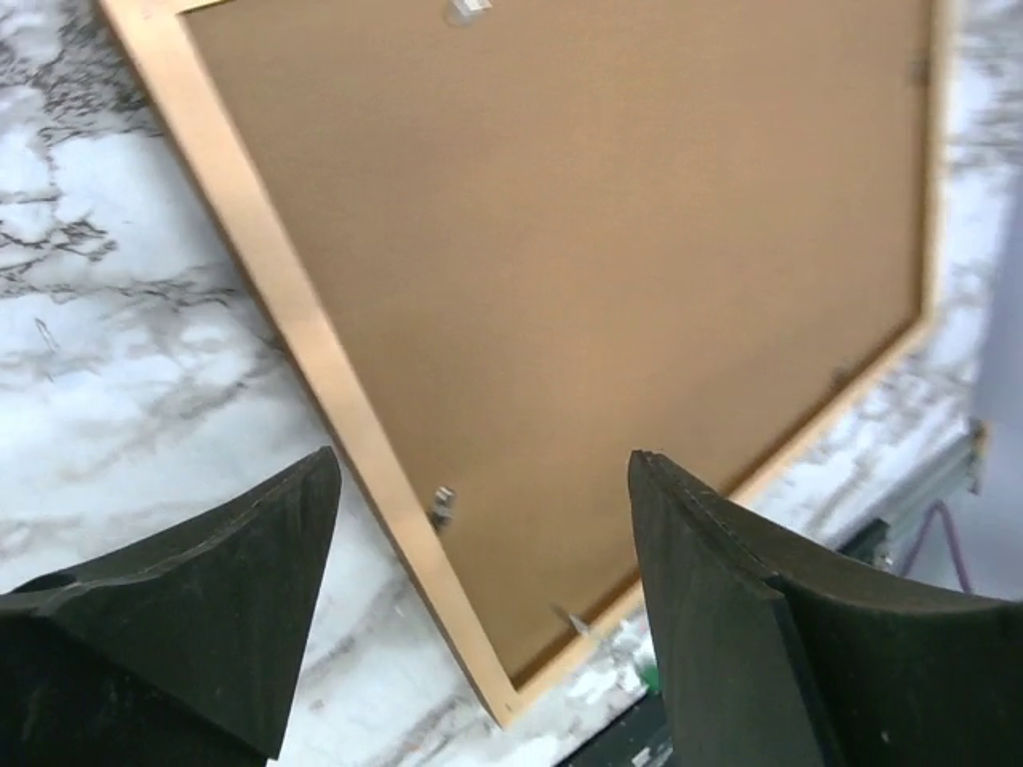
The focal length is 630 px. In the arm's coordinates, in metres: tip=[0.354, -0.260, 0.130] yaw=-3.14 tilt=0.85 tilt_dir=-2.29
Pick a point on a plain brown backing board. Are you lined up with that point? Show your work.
Plain brown backing board: pixel (595, 230)
Spot straight below the gripper: (347, 392)
Error right in the image: about 0.113 m
Error up in the image: about 0.052 m
Image right, in the arm's axes = (cos(yaw), sin(yaw)) = (cos(-3.14), sin(-3.14)) = (-1.000, -0.002)
Image up, in the arm's axes = (-sin(yaw), cos(yaw)) = (0.002, -1.000)
Move = error right * image right + error up * image up = 0.113 * (-1.000, -0.002) + 0.052 * (0.002, -1.000) = (-0.113, -0.052) m
New position = tip + move = (0.354, -0.260) + (-0.113, -0.052) = (0.241, -0.312) m
Distance to move = sqrt((-0.113)^2 + (-0.052)^2) = 0.124 m
Lined up (within 0.02 m)? 0.124 >= 0.02, so no
